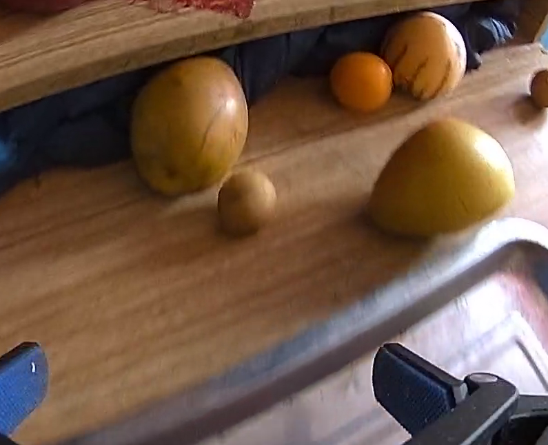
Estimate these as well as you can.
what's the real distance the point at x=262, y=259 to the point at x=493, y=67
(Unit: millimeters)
233
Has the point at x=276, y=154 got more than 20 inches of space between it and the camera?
no
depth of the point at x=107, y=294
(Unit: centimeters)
21
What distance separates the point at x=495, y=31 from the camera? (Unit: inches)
13
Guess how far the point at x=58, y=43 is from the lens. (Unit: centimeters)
19
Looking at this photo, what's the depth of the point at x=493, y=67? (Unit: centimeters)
33
